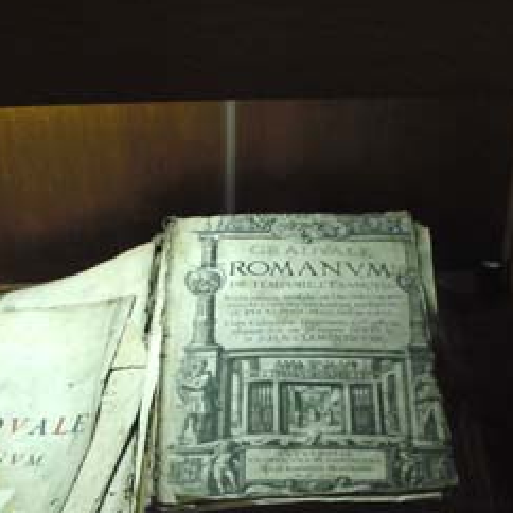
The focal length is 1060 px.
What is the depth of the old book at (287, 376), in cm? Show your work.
Edge pixels: (154, 395), (442, 395)
Physical size: about 23.6 cm
Apparent size = 442 - 154 = 288 px
Depth = focal length * physical size / apparent size = 1060 * 23.6 / 288 = 86.9 cm
